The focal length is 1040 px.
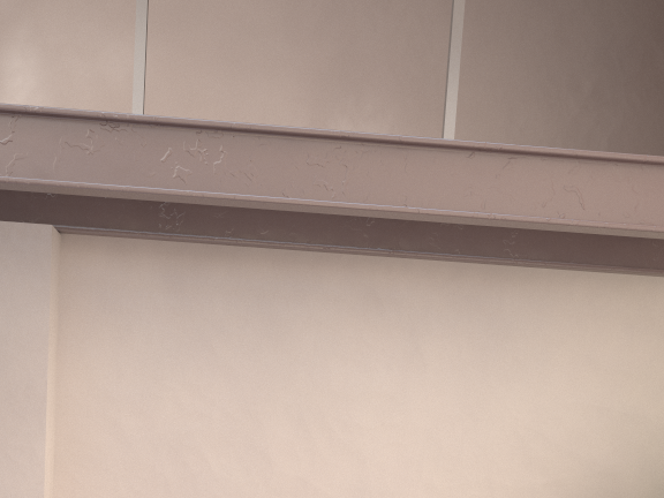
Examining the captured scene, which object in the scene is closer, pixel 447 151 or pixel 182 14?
pixel 447 151

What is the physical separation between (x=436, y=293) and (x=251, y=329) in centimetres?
66

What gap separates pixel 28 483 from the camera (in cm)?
339

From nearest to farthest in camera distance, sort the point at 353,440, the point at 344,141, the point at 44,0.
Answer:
the point at 344,141 → the point at 353,440 → the point at 44,0

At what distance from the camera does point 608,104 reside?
233 inches

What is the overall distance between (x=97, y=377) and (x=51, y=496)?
1.46ft

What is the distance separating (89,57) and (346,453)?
2.86 metres

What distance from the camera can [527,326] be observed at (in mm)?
3830

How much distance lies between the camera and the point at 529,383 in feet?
12.5

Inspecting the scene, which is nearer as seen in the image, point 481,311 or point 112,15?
point 481,311

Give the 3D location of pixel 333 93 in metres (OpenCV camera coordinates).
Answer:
(0.00, -0.74, 5.78)

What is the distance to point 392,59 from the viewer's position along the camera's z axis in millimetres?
5832

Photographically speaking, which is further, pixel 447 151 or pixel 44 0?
pixel 44 0

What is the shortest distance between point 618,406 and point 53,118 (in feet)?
7.04

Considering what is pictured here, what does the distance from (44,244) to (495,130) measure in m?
2.96

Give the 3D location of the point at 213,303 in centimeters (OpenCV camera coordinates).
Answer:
(-41, 18, 373)

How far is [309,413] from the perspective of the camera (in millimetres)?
3705

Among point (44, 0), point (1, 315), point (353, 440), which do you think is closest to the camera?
point (1, 315)

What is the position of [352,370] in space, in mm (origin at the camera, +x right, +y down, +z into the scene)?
(73, 415, 3744)

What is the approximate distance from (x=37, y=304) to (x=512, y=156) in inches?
61.3

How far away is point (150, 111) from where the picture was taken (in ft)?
18.6

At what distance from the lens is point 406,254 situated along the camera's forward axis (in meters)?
3.78

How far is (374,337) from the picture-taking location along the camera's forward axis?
12.4 feet
